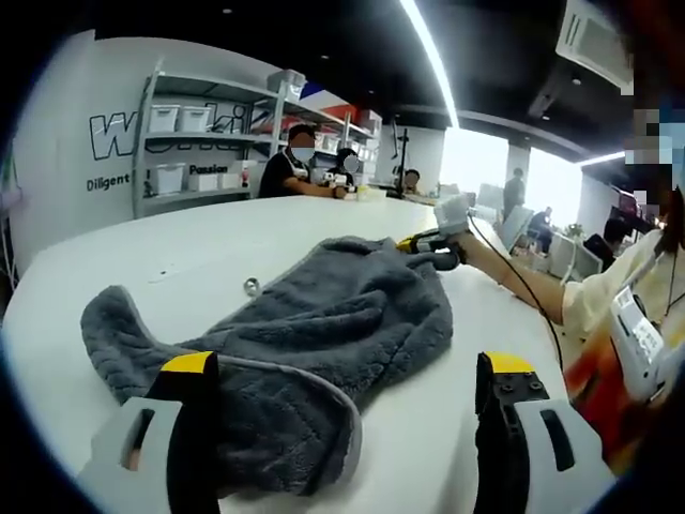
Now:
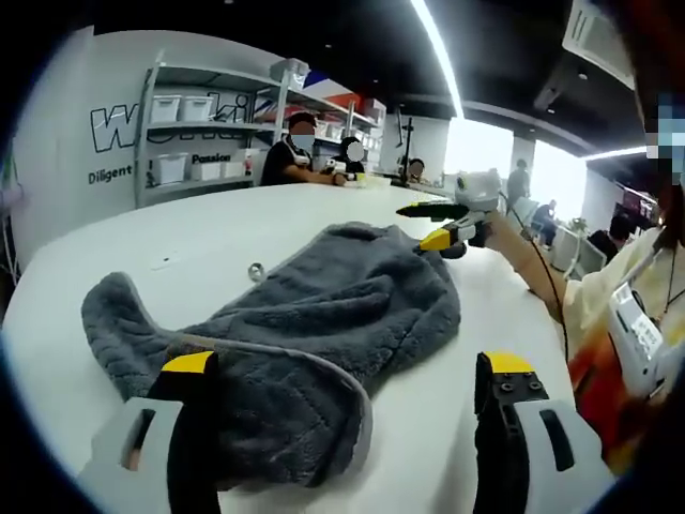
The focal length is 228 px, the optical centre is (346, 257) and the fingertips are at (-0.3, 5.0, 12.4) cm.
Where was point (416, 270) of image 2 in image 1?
[409, 284]
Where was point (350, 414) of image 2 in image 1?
[341, 427]
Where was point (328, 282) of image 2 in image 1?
[321, 297]
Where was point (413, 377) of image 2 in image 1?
[405, 391]
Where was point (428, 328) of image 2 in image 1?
[420, 342]
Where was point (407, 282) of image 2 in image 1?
[400, 296]
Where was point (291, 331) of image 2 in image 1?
[285, 346]
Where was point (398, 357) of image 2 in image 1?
[390, 371]
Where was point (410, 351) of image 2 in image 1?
[401, 366]
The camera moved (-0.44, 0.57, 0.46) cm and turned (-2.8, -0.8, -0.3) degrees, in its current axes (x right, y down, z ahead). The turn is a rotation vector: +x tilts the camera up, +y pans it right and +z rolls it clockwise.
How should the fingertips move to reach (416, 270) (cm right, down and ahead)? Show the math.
Same point in image 1: (409, 284)
Lens distortion: small
Corrected for the turn = (409, 284) rotated by (2.8, 0.8, 0.3) degrees = (412, 273)
Parallax in x = 412 − 416 = -4 px, too small to triangulate
Depth by eye ≈ 28.9 cm
Right of the camera ≈ 9.3 cm
Down from the camera ≈ 1.8 cm
Offset = (right, down, depth) − fingertips = (9.3, 1.8, 28.9) − (-0.3, 5.0, 12.4) = (9.6, -3.2, 16.5) cm
Would closing now pinch that exact spot? no
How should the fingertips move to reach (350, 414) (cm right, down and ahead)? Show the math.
Same point in image 1: (341, 427)
Lens distortion: too large to triangulate
Depth by eye ≈ 10.2 cm
Right of the camera ≈ 0.2 cm
Down from the camera ≈ 8.5 cm
Offset = (right, down, depth) − fingertips = (0.2, 8.5, 10.2) − (-0.3, 5.0, 12.4) = (0.5, 3.5, -2.2) cm
Would closing now pinch that exact spot? no
